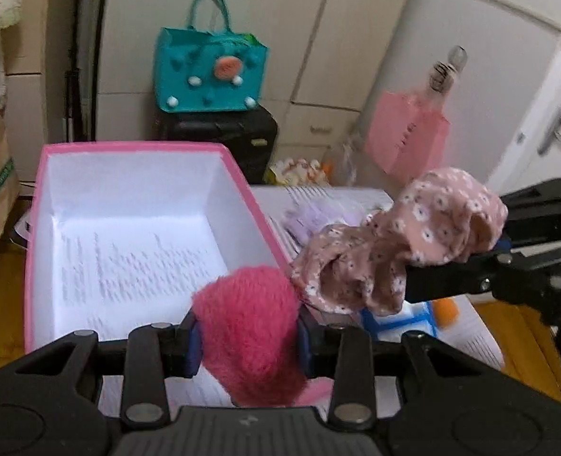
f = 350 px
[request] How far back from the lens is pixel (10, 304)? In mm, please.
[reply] 860 millimetres.
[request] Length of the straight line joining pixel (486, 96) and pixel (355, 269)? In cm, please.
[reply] 104.8 centimetres.
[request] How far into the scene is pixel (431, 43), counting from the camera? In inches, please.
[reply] 42.0 inches.
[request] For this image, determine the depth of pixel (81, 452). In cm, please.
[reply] 4.2 centimetres.
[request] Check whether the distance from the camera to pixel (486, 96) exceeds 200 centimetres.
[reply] No.
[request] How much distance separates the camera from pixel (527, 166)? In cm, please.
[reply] 92.0 centimetres.
